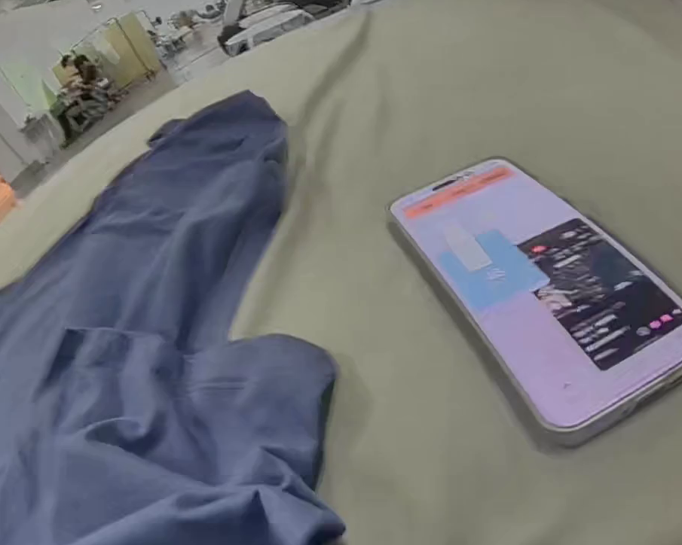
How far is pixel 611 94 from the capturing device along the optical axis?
24.6cm

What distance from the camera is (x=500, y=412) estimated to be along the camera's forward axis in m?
0.123

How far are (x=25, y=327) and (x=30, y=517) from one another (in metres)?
0.223

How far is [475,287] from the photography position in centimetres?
15.4

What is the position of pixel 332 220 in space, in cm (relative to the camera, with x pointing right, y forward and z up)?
(-0.5, 23.4, 2.8)

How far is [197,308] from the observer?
0.705 ft

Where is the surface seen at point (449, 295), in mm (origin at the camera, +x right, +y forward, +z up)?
(43, 166, -8)

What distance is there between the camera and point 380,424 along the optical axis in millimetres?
136

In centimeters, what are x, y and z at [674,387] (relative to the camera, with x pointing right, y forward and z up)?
(10.5, 10.5, -3.0)

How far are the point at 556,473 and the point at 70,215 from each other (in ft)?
2.042

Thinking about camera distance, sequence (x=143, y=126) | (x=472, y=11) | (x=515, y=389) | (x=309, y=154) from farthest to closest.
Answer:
(x=143, y=126)
(x=472, y=11)
(x=309, y=154)
(x=515, y=389)

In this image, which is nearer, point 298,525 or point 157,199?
point 298,525

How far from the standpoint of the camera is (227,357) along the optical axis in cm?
16.3

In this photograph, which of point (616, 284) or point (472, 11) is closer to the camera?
point (616, 284)

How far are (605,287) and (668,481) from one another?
0.229ft

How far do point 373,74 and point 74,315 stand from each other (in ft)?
1.105

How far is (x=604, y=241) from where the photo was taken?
0.487 feet

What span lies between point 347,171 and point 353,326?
130 mm

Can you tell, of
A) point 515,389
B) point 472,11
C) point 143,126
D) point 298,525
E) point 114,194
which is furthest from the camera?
point 143,126

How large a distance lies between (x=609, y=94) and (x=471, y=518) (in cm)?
28.4

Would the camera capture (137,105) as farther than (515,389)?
Yes

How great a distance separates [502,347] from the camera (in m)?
0.132

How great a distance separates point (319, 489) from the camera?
0.414 ft
